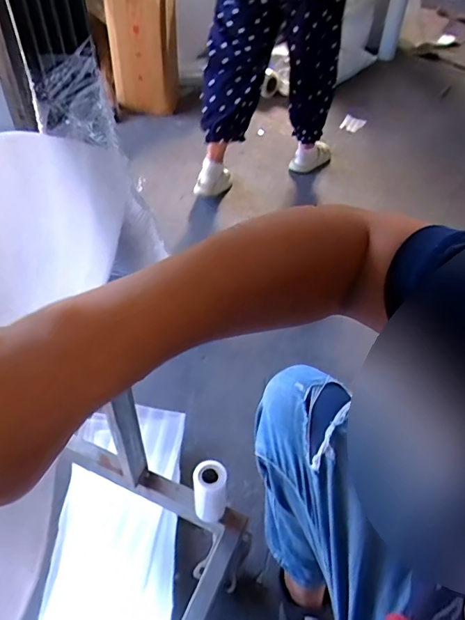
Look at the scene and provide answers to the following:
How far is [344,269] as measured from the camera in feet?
0.887

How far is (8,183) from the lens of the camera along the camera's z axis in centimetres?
24.3

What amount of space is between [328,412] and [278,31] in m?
1.321

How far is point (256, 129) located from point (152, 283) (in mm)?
1968

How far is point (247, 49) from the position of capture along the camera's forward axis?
145.1 cm

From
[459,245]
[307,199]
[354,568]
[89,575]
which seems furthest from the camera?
[307,199]

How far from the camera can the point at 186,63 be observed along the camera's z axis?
90.72 inches

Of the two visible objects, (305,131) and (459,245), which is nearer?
(459,245)

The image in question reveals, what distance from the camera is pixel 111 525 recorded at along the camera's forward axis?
0.799 meters

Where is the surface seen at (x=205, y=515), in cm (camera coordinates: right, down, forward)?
(-4.1, 31.8, 69.9)

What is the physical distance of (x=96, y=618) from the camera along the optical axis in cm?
71.1

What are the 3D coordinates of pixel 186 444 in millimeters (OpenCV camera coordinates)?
(-100, 291, 976)

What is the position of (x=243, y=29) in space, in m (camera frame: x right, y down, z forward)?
(0.034, -0.883, 1.424)

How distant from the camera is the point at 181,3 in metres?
2.172

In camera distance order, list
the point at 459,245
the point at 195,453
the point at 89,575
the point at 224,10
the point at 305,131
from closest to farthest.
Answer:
1. the point at 459,245
2. the point at 89,575
3. the point at 195,453
4. the point at 224,10
5. the point at 305,131

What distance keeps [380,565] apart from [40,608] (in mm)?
577

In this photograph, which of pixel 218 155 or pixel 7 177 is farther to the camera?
pixel 218 155

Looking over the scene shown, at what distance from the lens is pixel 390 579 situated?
1.466 ft

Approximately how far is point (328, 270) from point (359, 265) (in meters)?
0.019

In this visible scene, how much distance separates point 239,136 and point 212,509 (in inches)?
49.31

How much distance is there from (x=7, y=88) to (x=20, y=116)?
0.018 m

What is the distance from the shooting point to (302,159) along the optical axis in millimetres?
1737

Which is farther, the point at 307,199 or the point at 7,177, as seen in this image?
the point at 307,199
